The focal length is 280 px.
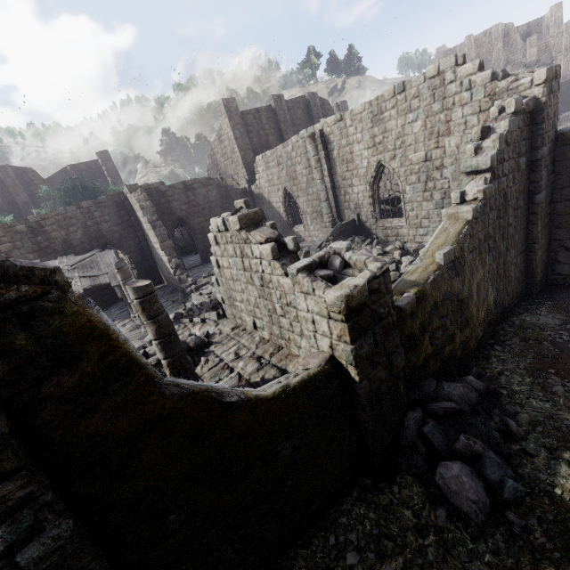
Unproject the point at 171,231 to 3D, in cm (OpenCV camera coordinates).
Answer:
(-871, -413, 2186)

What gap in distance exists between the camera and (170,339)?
641 centimetres

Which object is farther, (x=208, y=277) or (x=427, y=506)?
(x=208, y=277)

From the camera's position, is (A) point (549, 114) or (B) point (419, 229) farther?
(B) point (419, 229)

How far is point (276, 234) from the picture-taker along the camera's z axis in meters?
6.91

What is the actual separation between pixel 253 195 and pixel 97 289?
14.1m

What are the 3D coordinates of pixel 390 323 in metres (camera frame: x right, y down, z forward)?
(2.09, 0.77, 5.64)

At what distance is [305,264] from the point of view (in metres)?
5.59

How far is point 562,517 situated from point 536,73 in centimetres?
1134

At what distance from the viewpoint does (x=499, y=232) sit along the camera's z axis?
9.04 meters

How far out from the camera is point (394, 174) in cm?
1377

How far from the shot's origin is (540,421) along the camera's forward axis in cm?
641

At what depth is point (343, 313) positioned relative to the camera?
4.80 meters

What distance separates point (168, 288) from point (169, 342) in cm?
1432

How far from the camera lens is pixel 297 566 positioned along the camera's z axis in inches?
200

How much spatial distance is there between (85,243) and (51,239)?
181 centimetres

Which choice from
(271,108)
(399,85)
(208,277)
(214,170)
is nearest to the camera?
(399,85)

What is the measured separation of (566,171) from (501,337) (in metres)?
6.26

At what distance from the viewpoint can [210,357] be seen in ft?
30.0

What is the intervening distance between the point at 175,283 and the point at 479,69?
17830mm

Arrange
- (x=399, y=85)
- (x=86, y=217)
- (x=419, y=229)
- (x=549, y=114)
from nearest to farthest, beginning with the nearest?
(x=549, y=114) < (x=399, y=85) < (x=419, y=229) < (x=86, y=217)

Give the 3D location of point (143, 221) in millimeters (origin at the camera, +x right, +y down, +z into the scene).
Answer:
(-8954, -4039, 18078)
